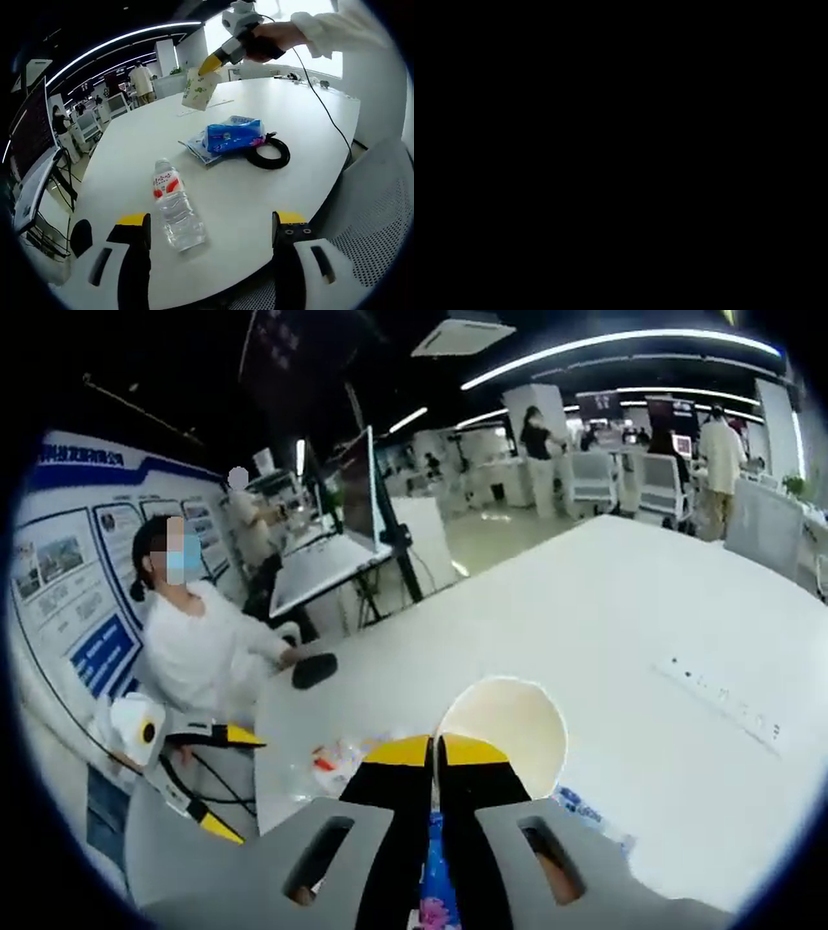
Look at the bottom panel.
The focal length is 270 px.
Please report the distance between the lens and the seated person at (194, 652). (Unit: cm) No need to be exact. 52 cm
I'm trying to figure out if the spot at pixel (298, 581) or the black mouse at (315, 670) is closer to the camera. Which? The black mouse at (315, 670)
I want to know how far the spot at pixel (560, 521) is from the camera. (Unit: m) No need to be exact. 2.99 m
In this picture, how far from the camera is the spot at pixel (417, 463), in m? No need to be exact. 4.52 m
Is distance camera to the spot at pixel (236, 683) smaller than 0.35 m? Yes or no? No
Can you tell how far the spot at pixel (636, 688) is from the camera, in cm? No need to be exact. 27 cm
